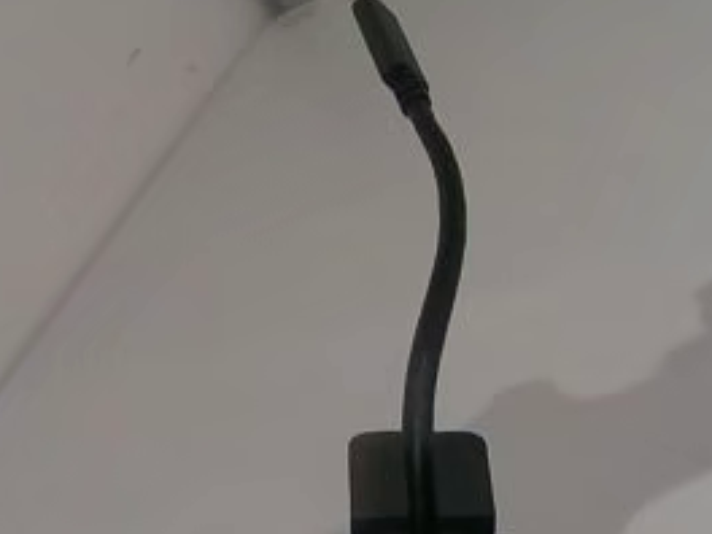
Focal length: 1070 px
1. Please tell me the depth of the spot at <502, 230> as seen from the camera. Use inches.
roughly 19.5 inches
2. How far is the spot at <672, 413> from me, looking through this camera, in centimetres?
roughly 35.5 centimetres
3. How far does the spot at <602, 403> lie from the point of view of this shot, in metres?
roughly 0.372 metres
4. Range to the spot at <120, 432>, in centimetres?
roughly 54.5 centimetres
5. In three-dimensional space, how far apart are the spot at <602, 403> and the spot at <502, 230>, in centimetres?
roughly 14.0 centimetres
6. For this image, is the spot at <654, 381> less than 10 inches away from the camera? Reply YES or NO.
NO
